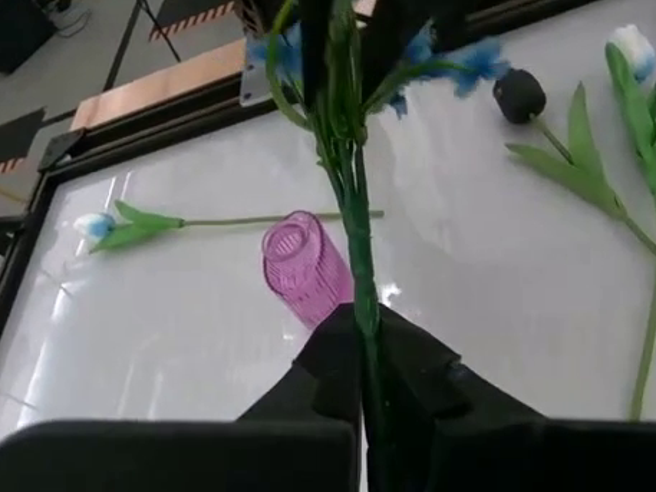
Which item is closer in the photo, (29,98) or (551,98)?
(551,98)

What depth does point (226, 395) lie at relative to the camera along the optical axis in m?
0.348

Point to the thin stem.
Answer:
[356,281]

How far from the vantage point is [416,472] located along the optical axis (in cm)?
6.7

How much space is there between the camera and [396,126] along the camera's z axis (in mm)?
432

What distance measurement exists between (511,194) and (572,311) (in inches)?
3.99

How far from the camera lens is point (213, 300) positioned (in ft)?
1.319

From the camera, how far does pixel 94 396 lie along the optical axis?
0.391m

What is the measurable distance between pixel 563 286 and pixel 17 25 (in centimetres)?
391.2

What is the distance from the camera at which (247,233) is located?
42.9 centimetres

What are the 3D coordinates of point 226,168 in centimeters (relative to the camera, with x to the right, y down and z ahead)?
(-10.7, -8.1, 48.9)

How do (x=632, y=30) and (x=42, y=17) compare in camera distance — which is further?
(x=42, y=17)

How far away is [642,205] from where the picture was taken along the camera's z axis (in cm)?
31.0

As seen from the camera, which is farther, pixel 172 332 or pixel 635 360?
pixel 172 332

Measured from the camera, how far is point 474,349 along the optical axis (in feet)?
0.991

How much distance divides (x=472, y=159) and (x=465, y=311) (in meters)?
0.134

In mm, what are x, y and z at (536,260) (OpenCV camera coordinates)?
(141, 10, 318)

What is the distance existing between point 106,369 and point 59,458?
417 mm
